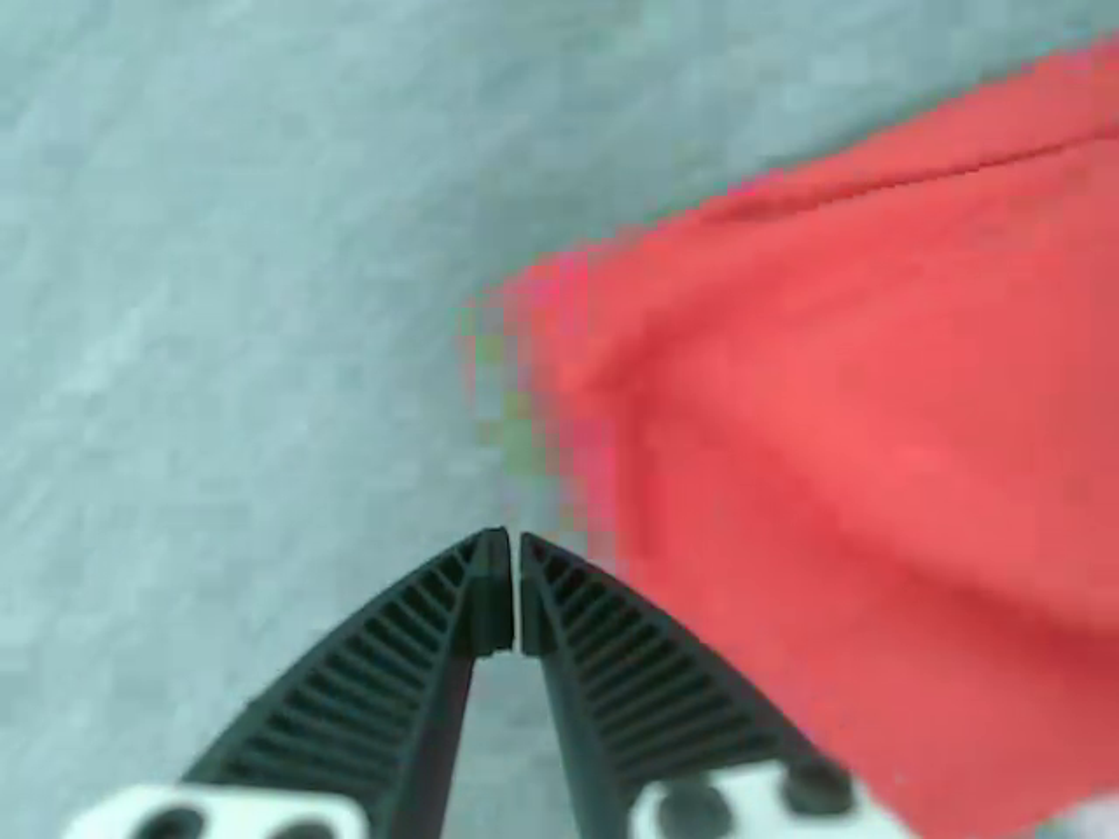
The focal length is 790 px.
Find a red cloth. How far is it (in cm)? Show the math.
Location: (829, 392)
Endpoints: (805, 167), (1064, 805)
Apparent size = √((1064 − 805)² + (805 − 167)²) = 689 px
Actual size ≈ 15.9 cm
Depth = focal length × actual size ÷ apparent size = 790 × 15.9 ÷ 689 = 18.2 cm
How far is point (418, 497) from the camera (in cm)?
19.1
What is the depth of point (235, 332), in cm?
19.3
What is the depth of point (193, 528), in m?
0.191
